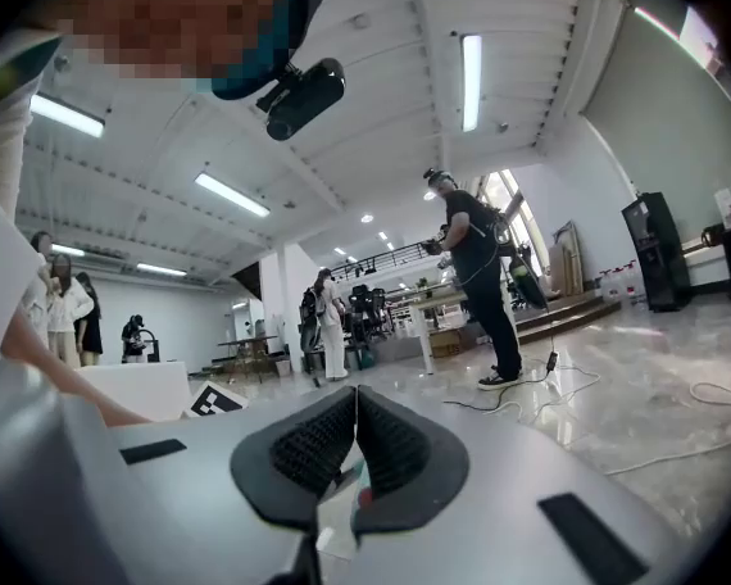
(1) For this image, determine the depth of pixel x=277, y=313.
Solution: About 447 cm from the camera.
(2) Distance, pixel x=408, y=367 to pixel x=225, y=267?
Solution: Roughly 513 cm in a straight line.
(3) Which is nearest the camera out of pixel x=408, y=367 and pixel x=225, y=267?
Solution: Closer: pixel x=408, y=367
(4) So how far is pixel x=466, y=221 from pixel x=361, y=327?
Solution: Approximately 247 cm.
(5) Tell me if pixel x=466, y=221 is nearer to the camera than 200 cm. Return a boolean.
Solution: true
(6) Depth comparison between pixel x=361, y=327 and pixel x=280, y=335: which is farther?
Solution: Pixel x=280, y=335 is the farther one.
